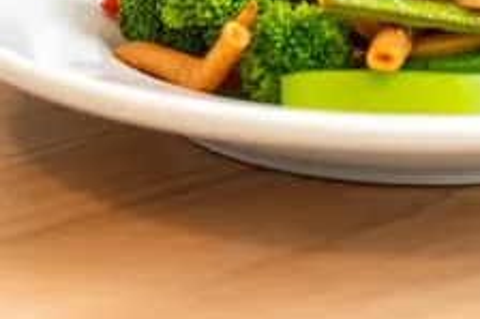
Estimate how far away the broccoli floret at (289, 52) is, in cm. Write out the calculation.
Edges: (239, 64), (354, 63)
Actual size ≈ 3.2 cm
Size in the image = sqrt((354 - 239)^2 + (64 - 63)^2) = 115 px
Focal length ≈ 2800 px
Depth = focal length * actual size / size in the image = 2800 * 3.2 / 115 = 77.9 cm
